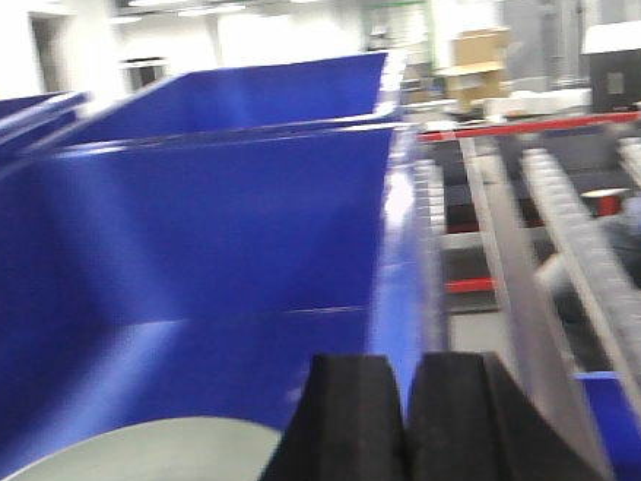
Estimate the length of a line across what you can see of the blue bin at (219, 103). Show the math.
Real size ≈ 33.1 cm
Edge pixels: (98, 116), (399, 84)
Size in pixels = √((399 − 98)² + (116 − 84)²) = 303 px
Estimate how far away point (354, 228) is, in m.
0.65
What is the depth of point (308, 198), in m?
0.64
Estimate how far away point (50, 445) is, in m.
0.52
